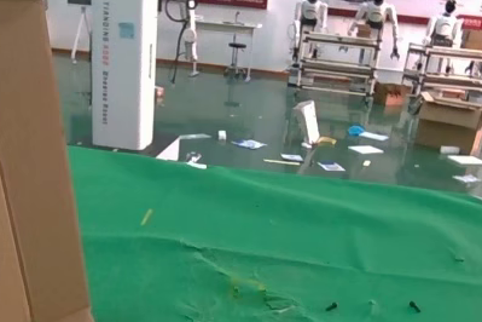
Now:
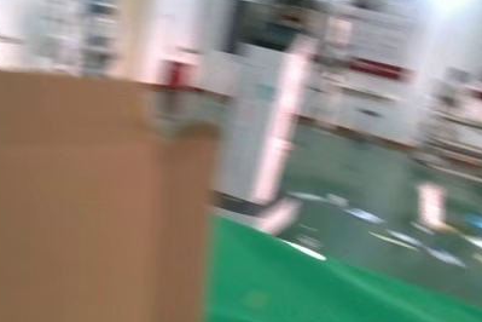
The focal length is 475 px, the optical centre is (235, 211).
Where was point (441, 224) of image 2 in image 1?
[319, 137]
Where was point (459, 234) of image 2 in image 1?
[336, 143]
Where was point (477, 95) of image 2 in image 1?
[332, 11]
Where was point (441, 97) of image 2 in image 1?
[300, 19]
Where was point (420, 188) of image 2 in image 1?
[296, 109]
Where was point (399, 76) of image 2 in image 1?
[257, 4]
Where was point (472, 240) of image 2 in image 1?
[349, 146]
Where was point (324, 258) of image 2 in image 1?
[212, 167]
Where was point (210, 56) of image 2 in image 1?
[59, 10]
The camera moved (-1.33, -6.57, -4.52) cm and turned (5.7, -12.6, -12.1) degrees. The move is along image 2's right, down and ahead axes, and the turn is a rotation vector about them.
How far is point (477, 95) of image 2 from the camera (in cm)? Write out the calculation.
Match in image 1: (332, 11)
Lens distortion: small
Corrected for the turn = (332, 11) rotated by (-5.7, 12.6, 12.1) degrees = (480, 87)
Shift in y = 87 - 95 = -8 px, too small to triangulate
Depth by eye ≈ 555.5 cm
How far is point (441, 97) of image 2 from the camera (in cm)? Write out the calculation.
Match in image 1: (300, 19)
Lens distortion: small
Corrected for the turn = (300, 19) rotated by (-5.7, 12.6, 12.1) degrees = (443, 91)
Shift in y = 91 - 97 = -6 px, too small to triangulate
Depth by eye ≈ 572.5 cm
